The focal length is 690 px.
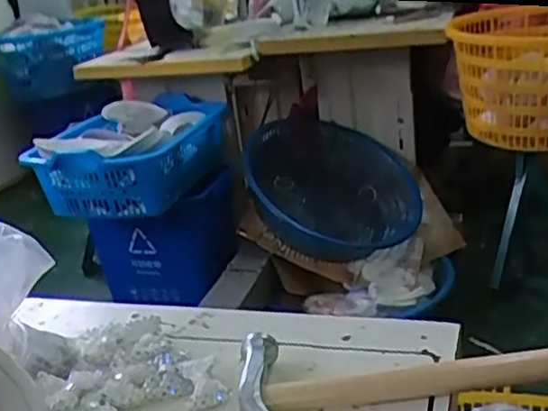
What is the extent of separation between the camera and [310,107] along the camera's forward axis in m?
2.115

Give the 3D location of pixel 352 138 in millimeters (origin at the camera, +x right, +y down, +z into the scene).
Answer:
(228, -194, 1982)

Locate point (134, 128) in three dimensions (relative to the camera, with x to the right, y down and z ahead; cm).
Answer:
(-35.9, -19.9, 178.3)

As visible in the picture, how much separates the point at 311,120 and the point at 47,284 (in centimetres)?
113.8

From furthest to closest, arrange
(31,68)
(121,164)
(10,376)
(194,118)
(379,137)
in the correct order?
(31,68) → (379,137) → (194,118) → (121,164) → (10,376)

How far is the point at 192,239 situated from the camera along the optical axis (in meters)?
1.764

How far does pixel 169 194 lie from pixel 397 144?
2.374 ft

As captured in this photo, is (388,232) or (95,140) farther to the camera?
(388,232)

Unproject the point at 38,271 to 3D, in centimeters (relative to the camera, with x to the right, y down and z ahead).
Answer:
(-19.1, 5.4, 56.3)

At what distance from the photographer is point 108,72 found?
1.774 m

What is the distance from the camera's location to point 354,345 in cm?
56.3

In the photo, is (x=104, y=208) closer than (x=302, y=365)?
No

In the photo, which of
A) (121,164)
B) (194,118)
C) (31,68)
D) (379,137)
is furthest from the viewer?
(31,68)

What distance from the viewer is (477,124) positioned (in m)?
1.685

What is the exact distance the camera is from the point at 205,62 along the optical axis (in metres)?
1.726

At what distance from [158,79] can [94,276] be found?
0.847 m

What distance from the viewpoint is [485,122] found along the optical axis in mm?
1668

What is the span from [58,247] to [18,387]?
2198mm

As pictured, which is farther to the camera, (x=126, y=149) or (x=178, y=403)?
(x=126, y=149)

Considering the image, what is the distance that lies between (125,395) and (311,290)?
129.8 centimetres

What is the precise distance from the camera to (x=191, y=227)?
1.754 m

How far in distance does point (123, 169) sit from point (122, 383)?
1.065 metres

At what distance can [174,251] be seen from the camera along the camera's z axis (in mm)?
1788
